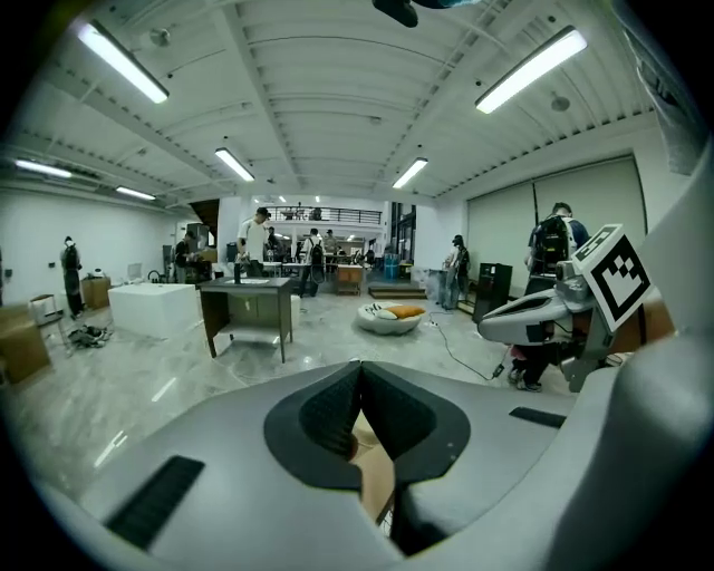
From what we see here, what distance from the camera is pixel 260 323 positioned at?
5.738 ft

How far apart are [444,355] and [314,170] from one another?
4009 mm

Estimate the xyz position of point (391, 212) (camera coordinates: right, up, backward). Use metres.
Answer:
(1.140, 2.602, -5.847)

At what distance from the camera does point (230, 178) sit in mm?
2877

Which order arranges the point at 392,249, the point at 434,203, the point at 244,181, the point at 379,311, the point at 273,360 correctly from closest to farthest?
the point at 273,360 → the point at 379,311 → the point at 244,181 → the point at 434,203 → the point at 392,249

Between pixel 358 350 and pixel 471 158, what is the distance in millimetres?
3584

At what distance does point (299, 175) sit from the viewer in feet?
10.024

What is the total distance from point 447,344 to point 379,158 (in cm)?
327.5

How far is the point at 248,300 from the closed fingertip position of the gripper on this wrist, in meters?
1.745

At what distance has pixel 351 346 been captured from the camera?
1.893 metres

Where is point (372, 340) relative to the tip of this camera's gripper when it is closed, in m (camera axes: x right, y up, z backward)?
(0.146, -0.662, -1.934)

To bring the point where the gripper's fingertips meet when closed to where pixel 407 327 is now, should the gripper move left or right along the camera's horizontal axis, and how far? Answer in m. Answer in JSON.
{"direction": "right", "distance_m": 0.620}

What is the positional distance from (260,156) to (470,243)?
4823mm

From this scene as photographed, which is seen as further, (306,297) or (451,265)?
(306,297)

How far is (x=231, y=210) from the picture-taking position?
3670mm

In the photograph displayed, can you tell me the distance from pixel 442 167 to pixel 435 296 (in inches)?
113.65

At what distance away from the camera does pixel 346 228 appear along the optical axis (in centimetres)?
595.1

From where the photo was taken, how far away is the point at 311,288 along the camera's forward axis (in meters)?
3.970

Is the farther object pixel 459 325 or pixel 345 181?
pixel 345 181

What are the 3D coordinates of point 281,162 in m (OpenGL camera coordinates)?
(-1.512, 2.358, -2.694)

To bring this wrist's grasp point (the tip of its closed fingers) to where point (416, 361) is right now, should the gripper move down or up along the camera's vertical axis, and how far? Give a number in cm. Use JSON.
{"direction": "down", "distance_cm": 76.4}

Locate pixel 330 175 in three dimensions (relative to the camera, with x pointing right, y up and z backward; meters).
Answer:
(-0.641, 2.396, -3.348)

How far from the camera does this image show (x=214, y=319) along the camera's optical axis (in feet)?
4.597

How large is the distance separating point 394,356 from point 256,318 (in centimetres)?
160.5

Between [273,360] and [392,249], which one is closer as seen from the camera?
[273,360]

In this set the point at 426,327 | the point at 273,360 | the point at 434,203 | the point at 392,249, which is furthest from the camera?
the point at 392,249

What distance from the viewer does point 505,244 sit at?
8.755 feet
